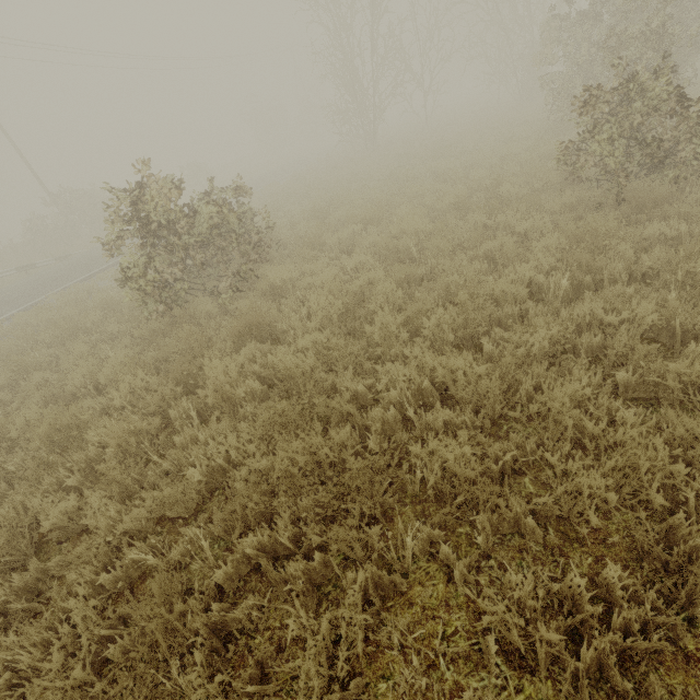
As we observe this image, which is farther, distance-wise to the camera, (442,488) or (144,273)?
(144,273)

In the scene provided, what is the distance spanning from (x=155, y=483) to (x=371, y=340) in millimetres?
3249

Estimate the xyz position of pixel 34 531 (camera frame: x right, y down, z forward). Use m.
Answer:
(-3.26, 1.87, 3.61)

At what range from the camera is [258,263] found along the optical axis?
27.0 feet

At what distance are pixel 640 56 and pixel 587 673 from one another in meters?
11.9

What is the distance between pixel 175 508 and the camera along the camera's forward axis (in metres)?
3.39

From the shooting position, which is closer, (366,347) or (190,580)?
(190,580)

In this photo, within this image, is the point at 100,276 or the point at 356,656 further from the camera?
the point at 100,276

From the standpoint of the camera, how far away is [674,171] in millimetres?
5883

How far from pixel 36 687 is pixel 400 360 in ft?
12.8

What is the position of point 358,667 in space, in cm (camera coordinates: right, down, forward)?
(5, 202, 223)

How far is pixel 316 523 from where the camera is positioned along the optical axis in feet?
9.62

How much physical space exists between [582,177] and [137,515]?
960 cm

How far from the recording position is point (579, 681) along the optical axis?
1.90 meters

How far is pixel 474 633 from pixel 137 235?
7.92 m

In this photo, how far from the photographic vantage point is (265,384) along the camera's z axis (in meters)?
5.05

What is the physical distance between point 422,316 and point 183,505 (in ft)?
11.0

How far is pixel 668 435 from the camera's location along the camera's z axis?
2.54 m

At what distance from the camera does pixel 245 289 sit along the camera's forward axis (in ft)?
24.4

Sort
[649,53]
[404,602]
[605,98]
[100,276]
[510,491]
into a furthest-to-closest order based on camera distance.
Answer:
1. [100,276]
2. [649,53]
3. [605,98]
4. [510,491]
5. [404,602]

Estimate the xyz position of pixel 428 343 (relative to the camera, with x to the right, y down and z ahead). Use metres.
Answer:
(0.98, -0.08, 4.38)

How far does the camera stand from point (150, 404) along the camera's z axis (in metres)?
4.72

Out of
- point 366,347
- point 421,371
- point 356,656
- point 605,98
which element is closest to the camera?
point 356,656
